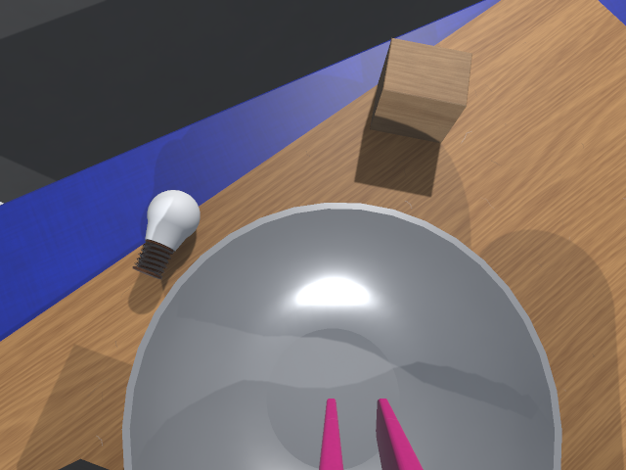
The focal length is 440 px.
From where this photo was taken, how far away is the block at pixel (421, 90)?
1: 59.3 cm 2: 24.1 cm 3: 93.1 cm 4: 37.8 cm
2
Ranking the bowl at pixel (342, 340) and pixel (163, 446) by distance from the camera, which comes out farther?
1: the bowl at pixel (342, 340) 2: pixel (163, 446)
1
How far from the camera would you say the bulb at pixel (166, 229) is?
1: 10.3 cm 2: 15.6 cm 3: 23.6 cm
3
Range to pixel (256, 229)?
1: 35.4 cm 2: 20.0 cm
2
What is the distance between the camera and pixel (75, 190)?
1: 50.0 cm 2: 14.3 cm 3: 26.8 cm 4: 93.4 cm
3
